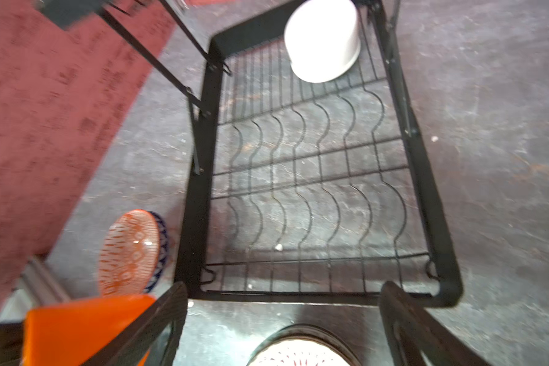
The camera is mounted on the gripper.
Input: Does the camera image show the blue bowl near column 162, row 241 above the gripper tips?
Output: Yes.
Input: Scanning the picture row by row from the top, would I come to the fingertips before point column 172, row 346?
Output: Yes.
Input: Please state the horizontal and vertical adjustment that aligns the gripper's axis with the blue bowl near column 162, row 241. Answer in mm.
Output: The sideways and vertical offset from the gripper's axis to the blue bowl near column 162, row 241 is 156 millimetres to the left and 108 millimetres down.
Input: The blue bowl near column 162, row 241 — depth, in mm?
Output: The camera is 276 millimetres from the blue bowl near column 162, row 241.
